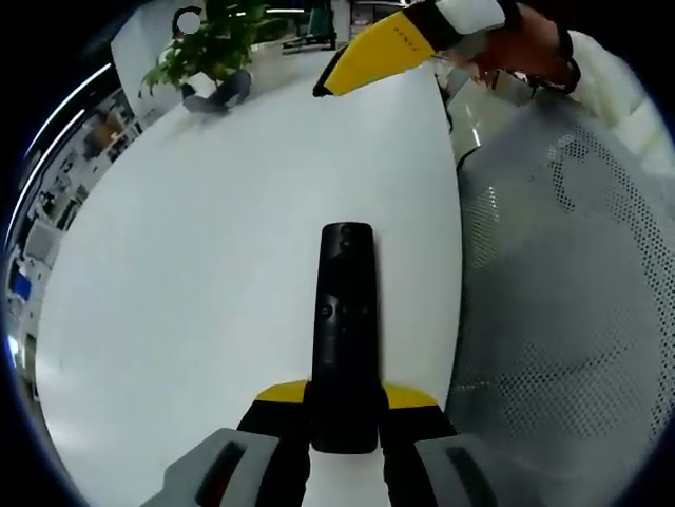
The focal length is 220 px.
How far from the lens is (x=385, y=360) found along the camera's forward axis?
130mm

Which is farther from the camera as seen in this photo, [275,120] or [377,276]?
[275,120]

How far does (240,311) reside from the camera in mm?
147

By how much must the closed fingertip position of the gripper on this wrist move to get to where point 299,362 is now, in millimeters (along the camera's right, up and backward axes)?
(-29, -8, -7)

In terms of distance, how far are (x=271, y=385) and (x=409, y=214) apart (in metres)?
0.17

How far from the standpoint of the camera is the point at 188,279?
161 mm

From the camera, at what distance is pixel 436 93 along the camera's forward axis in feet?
1.16

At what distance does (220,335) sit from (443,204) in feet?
0.71

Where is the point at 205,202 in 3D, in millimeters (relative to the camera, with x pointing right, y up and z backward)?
(-161, 76, -204)

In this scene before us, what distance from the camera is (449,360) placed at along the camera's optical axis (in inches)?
4.98

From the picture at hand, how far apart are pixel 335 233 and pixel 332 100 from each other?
0.33 metres

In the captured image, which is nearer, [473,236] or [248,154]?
[473,236]

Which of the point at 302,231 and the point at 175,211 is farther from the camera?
the point at 175,211

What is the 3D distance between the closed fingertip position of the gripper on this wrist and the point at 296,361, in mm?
32

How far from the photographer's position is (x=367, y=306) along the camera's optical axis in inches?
4.77

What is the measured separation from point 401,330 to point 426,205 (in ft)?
0.37

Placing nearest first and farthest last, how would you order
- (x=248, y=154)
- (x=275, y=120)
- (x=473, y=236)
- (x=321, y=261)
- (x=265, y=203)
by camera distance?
(x=321, y=261) < (x=473, y=236) < (x=265, y=203) < (x=248, y=154) < (x=275, y=120)

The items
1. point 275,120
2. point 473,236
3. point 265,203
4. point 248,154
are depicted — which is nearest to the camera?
point 473,236

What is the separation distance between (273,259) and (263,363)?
78 millimetres

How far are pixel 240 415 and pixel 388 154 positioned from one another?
0.908ft

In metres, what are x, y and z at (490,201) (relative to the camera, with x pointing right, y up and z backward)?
(0.131, 0.064, -0.169)

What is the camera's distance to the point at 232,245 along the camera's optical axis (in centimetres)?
17.4

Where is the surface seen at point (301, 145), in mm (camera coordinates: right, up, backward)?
(-59, 154, -240)

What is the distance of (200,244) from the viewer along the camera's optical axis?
0.18m

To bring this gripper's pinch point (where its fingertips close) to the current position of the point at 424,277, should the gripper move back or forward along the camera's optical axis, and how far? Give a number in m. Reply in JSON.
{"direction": "forward", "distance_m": 0.030}

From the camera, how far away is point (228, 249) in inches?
6.78

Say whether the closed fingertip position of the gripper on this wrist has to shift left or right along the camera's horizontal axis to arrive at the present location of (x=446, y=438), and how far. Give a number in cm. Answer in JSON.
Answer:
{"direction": "right", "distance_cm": 3.5}
